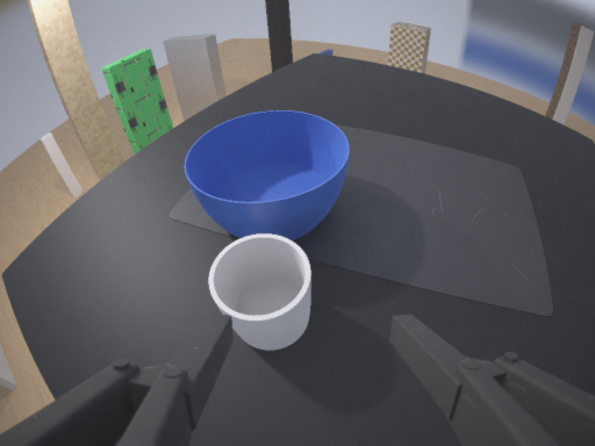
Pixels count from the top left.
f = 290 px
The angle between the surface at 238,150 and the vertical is 15 degrees.
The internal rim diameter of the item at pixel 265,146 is 0.145 metres.
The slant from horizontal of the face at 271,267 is 88 degrees.
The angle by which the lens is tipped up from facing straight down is 43 degrees.
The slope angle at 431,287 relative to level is 4 degrees.
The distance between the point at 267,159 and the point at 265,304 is 0.180 metres.
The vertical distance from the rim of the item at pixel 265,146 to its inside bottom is 0.060 metres.
